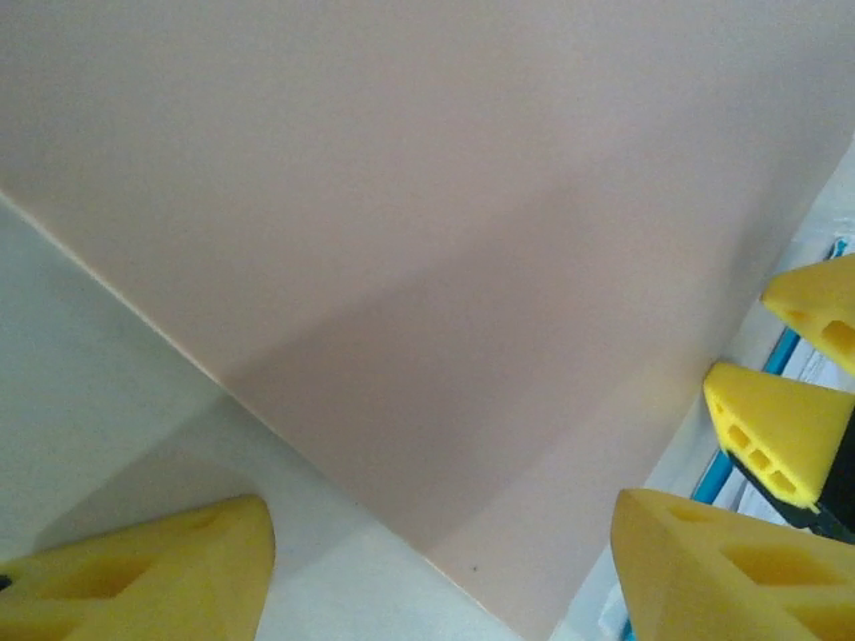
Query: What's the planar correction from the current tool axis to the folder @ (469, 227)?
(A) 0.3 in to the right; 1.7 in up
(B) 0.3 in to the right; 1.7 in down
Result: (A) 0.3 in to the right; 1.7 in up
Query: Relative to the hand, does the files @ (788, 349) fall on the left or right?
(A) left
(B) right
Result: (B) right
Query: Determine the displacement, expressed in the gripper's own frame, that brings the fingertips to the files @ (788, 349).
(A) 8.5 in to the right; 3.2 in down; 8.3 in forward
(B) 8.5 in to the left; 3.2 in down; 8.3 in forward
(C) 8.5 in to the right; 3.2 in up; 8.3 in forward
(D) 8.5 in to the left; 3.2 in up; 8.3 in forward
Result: (A) 8.5 in to the right; 3.2 in down; 8.3 in forward
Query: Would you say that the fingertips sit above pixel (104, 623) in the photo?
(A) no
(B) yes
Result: (B) yes
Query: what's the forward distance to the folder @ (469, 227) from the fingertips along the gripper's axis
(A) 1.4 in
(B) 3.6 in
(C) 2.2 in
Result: (A) 1.4 in
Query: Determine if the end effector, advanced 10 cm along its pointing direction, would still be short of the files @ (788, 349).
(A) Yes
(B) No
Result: (A) Yes
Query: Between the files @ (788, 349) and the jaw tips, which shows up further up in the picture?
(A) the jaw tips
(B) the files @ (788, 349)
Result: (B) the files @ (788, 349)
